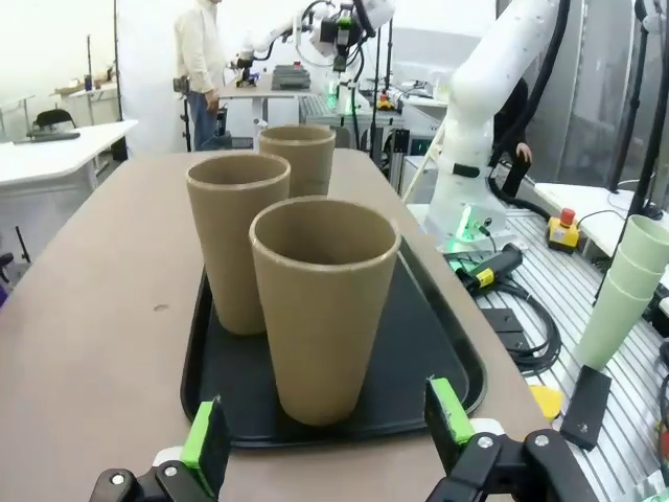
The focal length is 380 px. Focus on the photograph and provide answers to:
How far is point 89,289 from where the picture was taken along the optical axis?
0.363 meters

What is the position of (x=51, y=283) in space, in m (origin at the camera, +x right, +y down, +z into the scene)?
(-0.323, 0.029, 0.360)

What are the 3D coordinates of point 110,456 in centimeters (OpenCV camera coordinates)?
(-15.4, 14.0, 21.1)

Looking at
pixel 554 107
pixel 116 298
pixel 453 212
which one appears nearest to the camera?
pixel 116 298

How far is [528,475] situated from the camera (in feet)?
0.254

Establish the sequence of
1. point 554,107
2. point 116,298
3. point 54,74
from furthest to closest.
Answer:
1. point 54,74
2. point 554,107
3. point 116,298

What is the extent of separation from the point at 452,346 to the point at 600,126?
8.637 feet

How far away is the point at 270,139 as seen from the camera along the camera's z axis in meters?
0.344

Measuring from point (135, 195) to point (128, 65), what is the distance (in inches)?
101.29

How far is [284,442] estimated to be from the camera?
0.240 meters

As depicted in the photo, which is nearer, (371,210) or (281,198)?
(371,210)

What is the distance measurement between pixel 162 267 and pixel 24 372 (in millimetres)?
202

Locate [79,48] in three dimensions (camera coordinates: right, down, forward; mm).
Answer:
(-2466, -2082, 2766)

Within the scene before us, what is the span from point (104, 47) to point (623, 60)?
14.150 feet

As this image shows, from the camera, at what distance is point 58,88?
288.1 cm

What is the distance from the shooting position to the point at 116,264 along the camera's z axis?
1.340 feet

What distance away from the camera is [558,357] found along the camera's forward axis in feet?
1.746

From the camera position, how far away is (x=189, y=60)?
1.667 m

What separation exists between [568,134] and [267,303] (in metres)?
3.059

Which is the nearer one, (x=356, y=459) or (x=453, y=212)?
(x=356, y=459)

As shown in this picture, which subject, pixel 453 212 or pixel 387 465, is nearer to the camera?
pixel 387 465

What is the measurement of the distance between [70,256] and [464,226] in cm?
72.9

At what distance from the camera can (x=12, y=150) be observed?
1.083m
